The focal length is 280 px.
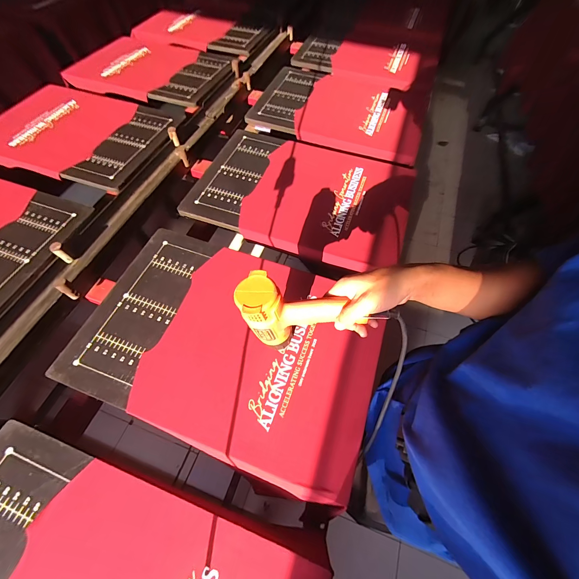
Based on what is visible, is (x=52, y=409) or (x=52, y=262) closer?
(x=52, y=262)

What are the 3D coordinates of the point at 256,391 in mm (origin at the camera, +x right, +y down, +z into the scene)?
(-62, 195, 533)

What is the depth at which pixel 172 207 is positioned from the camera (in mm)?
1572

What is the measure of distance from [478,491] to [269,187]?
31.04 inches

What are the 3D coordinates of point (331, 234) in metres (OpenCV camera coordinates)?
(0.112, -0.145, 0.739)

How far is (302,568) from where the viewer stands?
404 mm

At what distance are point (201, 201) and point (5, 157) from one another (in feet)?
2.279

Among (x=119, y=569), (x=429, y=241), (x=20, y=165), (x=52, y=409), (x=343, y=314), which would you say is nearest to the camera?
(x=343, y=314)

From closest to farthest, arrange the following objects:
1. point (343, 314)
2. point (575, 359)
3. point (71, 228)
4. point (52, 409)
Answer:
point (575, 359), point (343, 314), point (71, 228), point (52, 409)

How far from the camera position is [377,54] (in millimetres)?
1262

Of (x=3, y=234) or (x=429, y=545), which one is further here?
(x=3, y=234)

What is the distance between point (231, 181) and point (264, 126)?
35.2 centimetres

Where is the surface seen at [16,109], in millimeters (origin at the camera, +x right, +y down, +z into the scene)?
(-1057, -697, 1086)

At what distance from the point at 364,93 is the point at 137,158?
91.2cm

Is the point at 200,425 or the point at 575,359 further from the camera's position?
the point at 200,425

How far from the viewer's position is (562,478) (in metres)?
0.197

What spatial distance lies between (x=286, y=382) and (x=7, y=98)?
1.966m

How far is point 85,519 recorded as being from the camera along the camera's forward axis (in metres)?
0.436

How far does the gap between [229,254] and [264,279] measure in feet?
1.058

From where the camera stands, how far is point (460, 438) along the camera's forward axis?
0.284 meters

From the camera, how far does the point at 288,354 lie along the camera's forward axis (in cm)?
56.9

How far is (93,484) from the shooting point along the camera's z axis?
0.455m

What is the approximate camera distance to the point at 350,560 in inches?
47.90
